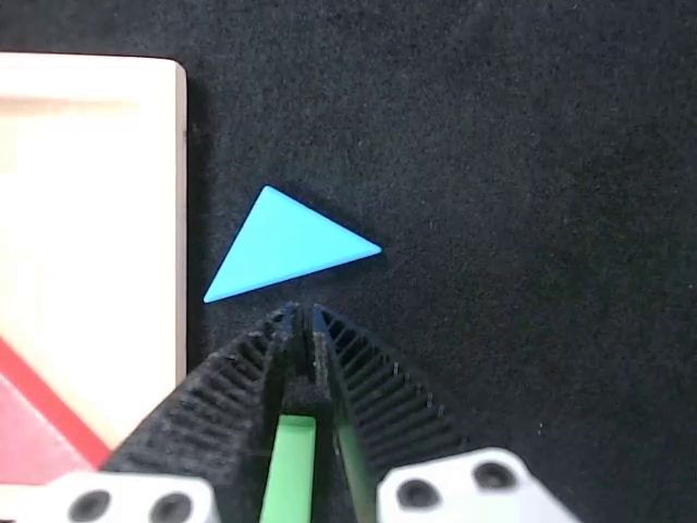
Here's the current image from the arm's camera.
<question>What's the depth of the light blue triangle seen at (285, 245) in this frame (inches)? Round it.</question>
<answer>Its depth is about 5 in.</answer>
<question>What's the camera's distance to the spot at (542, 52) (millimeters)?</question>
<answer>Maybe 132 mm.</answer>
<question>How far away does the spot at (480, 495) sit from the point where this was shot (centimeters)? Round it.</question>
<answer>Looks like 7 cm.</answer>
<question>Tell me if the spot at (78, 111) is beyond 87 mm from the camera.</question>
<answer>Yep.</answer>
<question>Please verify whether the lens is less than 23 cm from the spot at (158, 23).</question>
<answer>Yep.</answer>
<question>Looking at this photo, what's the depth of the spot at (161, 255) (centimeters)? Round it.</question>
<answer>Around 13 cm.</answer>
